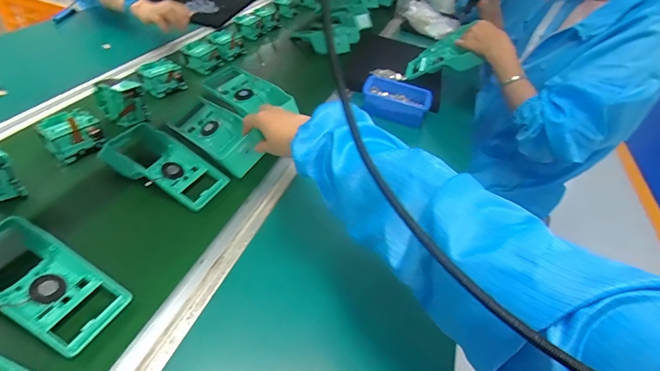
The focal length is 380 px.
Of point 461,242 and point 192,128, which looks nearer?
point 461,242

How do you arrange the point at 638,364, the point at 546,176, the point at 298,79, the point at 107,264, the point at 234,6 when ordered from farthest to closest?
1. the point at 234,6
2. the point at 298,79
3. the point at 546,176
4. the point at 107,264
5. the point at 638,364

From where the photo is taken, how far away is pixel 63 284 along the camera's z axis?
42.2cm

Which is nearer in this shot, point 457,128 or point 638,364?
point 638,364

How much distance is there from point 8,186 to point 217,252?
29.6cm

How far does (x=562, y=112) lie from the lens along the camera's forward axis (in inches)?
27.83

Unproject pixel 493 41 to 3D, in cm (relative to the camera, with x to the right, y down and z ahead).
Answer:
(34.2, -30.0, 78.3)

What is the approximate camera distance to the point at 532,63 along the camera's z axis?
83.0 centimetres

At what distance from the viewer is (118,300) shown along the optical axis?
16.74 inches

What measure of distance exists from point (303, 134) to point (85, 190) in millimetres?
350

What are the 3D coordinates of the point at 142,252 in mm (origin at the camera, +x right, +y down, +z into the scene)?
(-262, 93, 526)

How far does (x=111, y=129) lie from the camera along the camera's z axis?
68.2 cm

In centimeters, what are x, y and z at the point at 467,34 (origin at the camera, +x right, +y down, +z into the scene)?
(30.5, -33.5, 83.2)

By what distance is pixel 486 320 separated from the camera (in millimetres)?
260

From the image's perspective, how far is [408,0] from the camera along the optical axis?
4.516 ft

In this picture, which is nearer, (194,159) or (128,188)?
(128,188)

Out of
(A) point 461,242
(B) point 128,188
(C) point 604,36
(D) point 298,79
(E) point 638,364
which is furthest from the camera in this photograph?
(D) point 298,79

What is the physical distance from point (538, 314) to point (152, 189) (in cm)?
51.4

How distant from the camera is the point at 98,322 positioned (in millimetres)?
405

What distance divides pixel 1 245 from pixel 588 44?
41.32 inches

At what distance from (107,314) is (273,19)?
0.974 m

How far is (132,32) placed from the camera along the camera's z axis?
98.7 cm

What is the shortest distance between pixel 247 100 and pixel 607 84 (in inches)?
26.26
